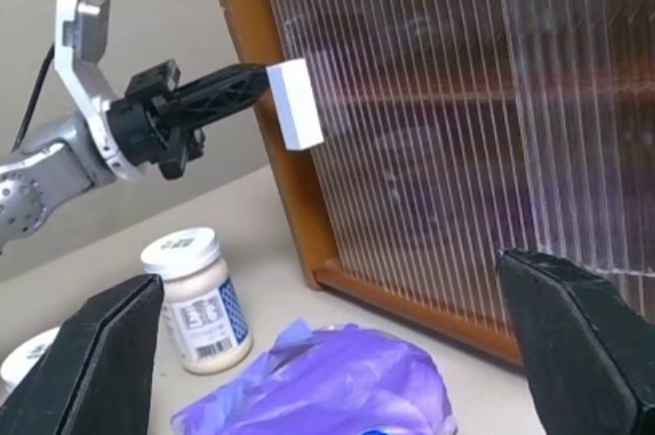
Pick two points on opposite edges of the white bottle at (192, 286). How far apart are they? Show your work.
Actual size: about 10.4 cm
Opposite edges: (174, 234), (222, 370)
Size in pixels = sqrt((222 - 174)^2 + (370 - 234)^2) = 144 px
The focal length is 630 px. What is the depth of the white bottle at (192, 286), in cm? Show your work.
Distance from the camera = focal length * actual size / size in pixels = 630 * 10.4 / 144 = 45.5 cm
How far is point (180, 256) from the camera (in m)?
0.42
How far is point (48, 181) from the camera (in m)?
0.44
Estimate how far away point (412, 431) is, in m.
0.29
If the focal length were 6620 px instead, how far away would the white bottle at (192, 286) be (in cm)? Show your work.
Distance from the camera = focal length * actual size / size in pixels = 6620 * 10.4 / 144 = 478.1 cm
